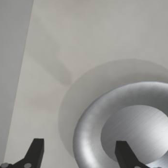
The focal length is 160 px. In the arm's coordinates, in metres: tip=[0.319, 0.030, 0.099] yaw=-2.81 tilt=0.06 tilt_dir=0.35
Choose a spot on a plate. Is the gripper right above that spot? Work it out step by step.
Plate: at (147, 127)
Spot straight below the gripper: (80, 123)
Offset right in the picture: about 0.081 m
Offset up in the picture: about -0.010 m
Picture right, in the arm's axes = (cos(yaw), sin(yaw)) = (cos(-2.81), sin(-2.81)) = (-0.946, -0.326)
Picture up, in the arm's axes = (-sin(yaw), cos(yaw)) = (0.326, -0.946)
Move = offset right * picture right + offset up * picture up = 0.081 * (-0.946, -0.326) + (-0.010) * (0.326, -0.946) = (-0.080, -0.017) m
Target = tip + move = (0.319, 0.030) + (-0.080, -0.017) = (0.239, 0.013) m
Distance to move = sqrt((-0.080)^2 + (-0.017)^2) = 0.082 m
Lined up (within 0.02 m)? 0.082 >= 0.02, so no
